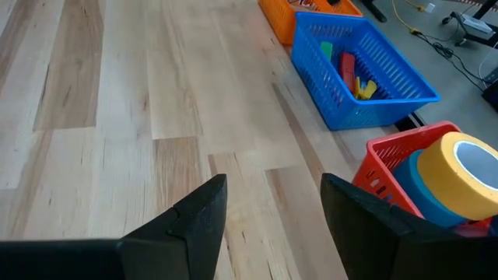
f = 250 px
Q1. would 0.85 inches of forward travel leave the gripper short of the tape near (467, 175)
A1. yes

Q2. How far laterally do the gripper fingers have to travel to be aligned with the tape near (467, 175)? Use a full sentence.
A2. Centering the tool tip on the tape near (467, 175) calls for a sideways translation of 5.2 inches right.

